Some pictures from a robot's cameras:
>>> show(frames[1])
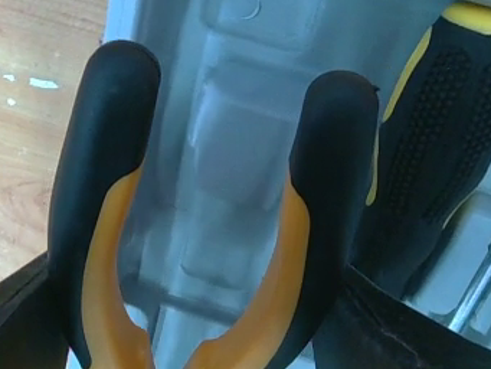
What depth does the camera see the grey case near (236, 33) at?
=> Maybe 134 mm.
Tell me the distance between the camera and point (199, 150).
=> 138 mm from the camera.
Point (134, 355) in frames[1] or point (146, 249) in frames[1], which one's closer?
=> Point (134, 355) in frames[1] is closer.
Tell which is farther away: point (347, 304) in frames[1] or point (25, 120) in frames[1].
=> Point (25, 120) in frames[1] lies farther out.
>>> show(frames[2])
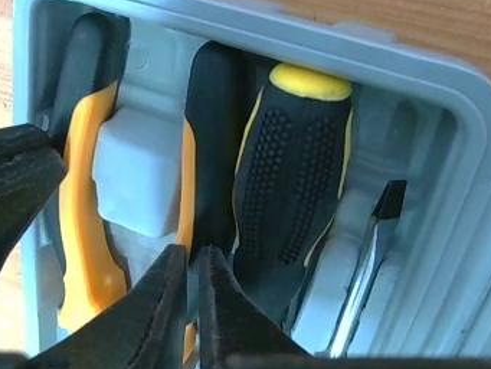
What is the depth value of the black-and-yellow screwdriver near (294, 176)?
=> The black-and-yellow screwdriver near (294, 176) sits about 122 mm away.
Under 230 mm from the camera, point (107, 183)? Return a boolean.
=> True
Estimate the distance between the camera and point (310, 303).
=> Its depth is about 151 mm.
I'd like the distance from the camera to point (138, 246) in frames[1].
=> I'd estimate 168 mm.
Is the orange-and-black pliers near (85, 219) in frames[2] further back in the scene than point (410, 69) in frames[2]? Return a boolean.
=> True
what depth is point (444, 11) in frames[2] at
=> 124 mm.
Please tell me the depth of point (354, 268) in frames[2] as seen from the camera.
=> About 143 mm.
